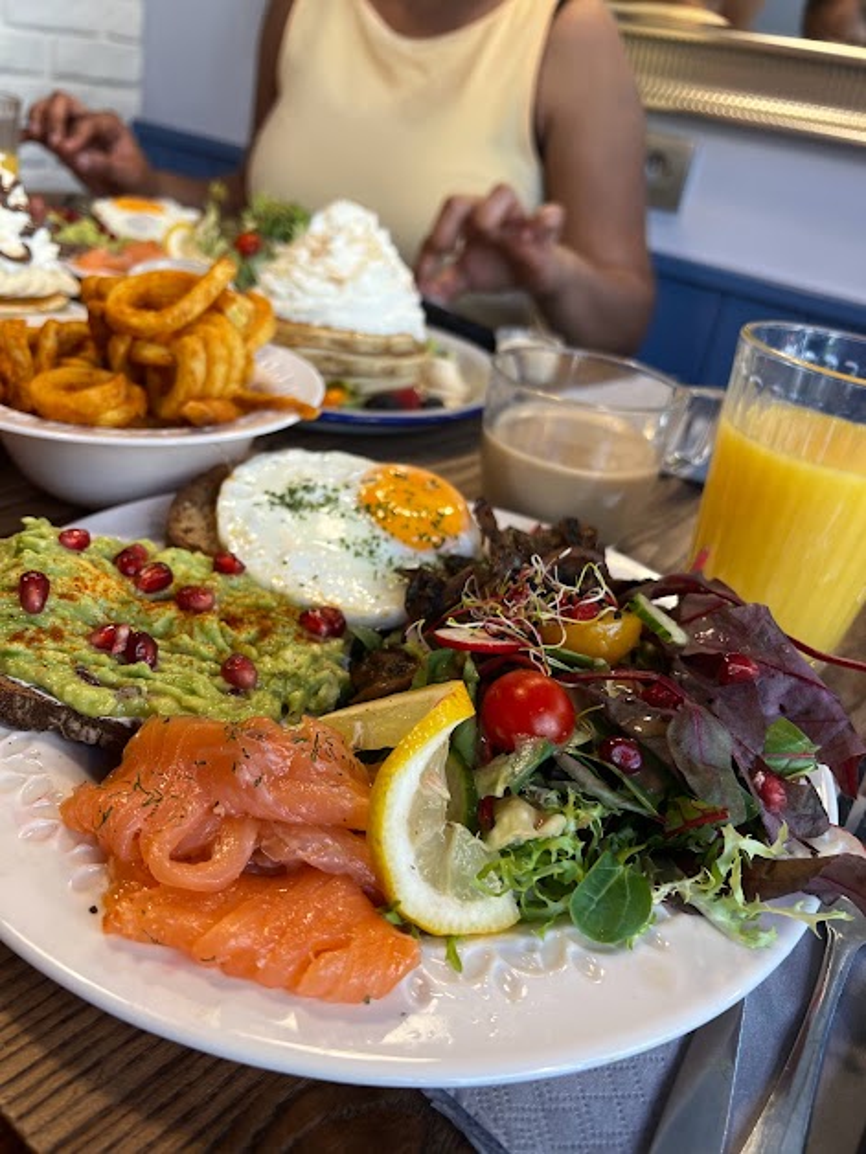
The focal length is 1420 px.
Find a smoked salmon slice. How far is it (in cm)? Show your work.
Position in the image: (245, 853)
Edge pixels: (120, 765), (407, 971)
Size in the image = √((407 - 120)² + (971 - 765)²) = 353 px
True size ≈ 9.9 cm
Depth = focal length · true size / size in the image = 1420 · 9.9 / 353 = 39.8 cm
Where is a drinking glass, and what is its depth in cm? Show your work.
Position in the image: (587, 434)
Edge pixels: (482, 434), (710, 436)
Size in the image = √((710 - 482)² + (436 - 434)²) = 228 px
True size ≈ 9.9 cm
Depth = focal length · true size / size in the image = 1420 · 9.9 / 228 = 61.7 cm
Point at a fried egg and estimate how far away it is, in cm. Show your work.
Position in the image: (341, 528)
Edge pixels: (217, 513), (478, 544)
Size in the image = √((478 - 217)² + (544 - 513)²) = 263 px
True size ≈ 10.0 cm
Depth = focal length · true size / size in the image = 1420 · 10.0 / 263 = 54.0 cm
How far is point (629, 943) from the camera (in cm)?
40.1
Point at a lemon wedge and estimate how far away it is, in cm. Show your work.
Position in the image: (427, 835)
Edge pixels: (414, 726), (449, 934)
Size in the image = √((449 - 414)² + (934 - 726)²) = 211 px
True size ≈ 6.0 cm
Depth = focal length · true size / size in the image = 1420 · 6.0 / 211 = 40.4 cm
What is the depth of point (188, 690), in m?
0.448
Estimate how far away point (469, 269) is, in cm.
86.0
